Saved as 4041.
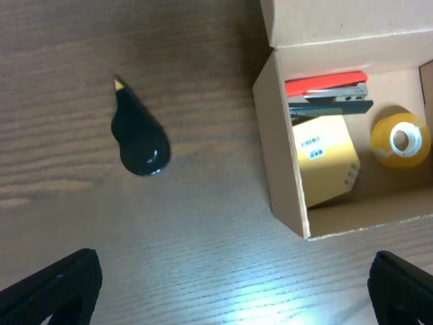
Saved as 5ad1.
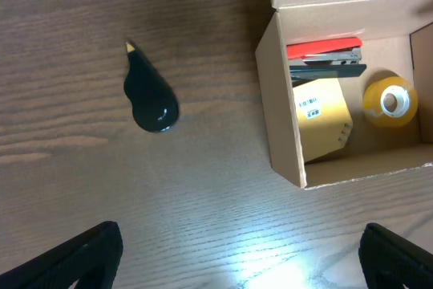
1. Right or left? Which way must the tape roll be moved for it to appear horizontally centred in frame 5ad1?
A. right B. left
B.
